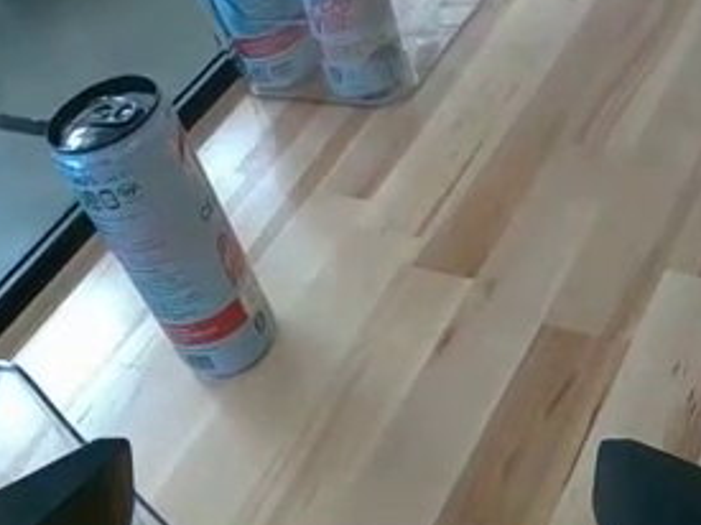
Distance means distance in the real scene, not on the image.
- Straight-line distance, pixel (154, 253) to pixel (641, 121)?
- 29.8cm
- how far away is pixel (154, 253) from the camera in this shot
- 38.1cm
- I'd like to know the distance between pixel (75, 286) and pixel (460, 49).
- 31.8cm
- Please estimate how far pixel (518, 251) lies from pixel (500, 393).
- 9.5cm
- distance camera pixel (500, 393)
- 39.0cm
